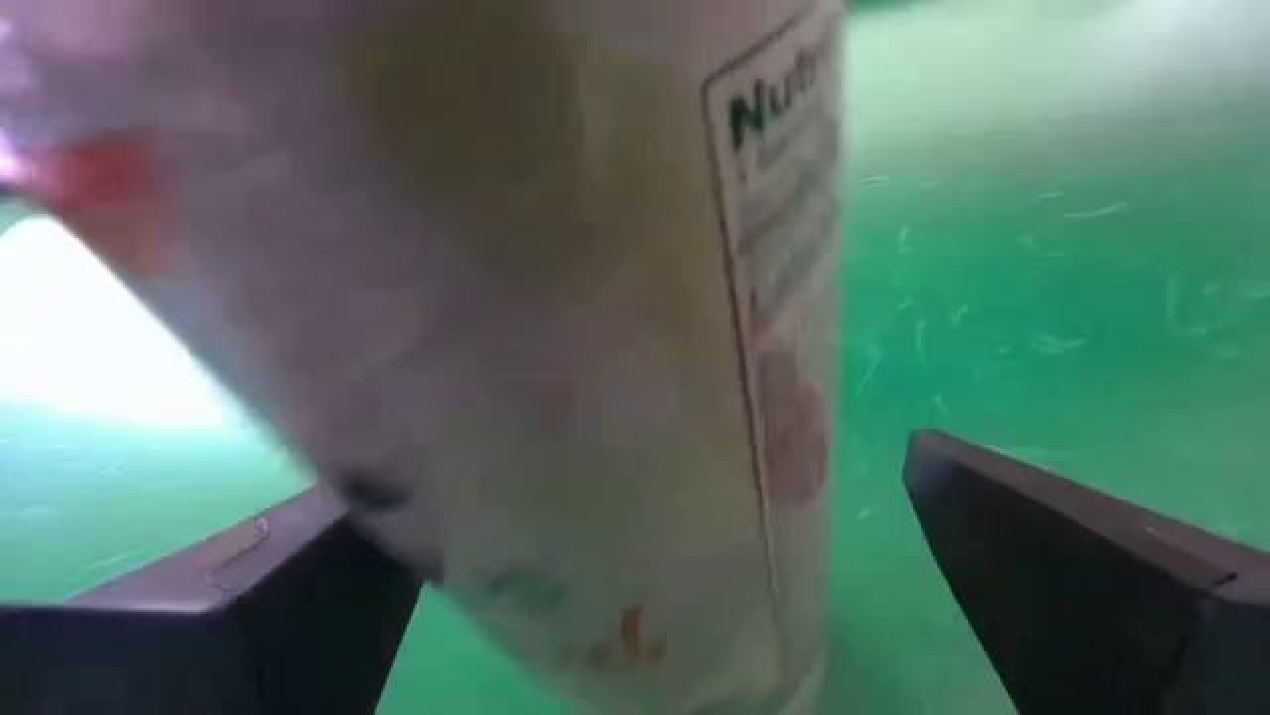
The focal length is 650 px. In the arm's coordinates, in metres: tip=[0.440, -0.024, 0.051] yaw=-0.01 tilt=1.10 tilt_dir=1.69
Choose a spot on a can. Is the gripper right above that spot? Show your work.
Can: pixel (473, 221)
Where the gripper would land: (738, 593)
Gap right in the image ≈ -0.005 m
Gap up in the image ≈ -0.022 m, after correcting for the viewing angle (in raw pixels, the point is above the landing spot)
Image right, in the arm's axes = (cos(yaw), sin(yaw)) = (cos(-0.01), sin(-0.01)) = (1.000, -0.010)
Image up, in the arm's axes = (-sin(yaw), cos(yaw)) = (0.010, 1.000)
Move = gap right × image right + gap up × image up = -0.005 × (1.000, -0.010) + (-0.022) × (0.010, 1.000) = (-0.005, -0.022) m
Goal = tip + move = (0.440, -0.024) + (-0.005, -0.022) = (0.435, -0.046) m
Length of the move = √((-0.005)² + (-0.022)²) = 0.023 m
Lined up (within 0.02 m)? 0.023 ≥ 0.02, so no
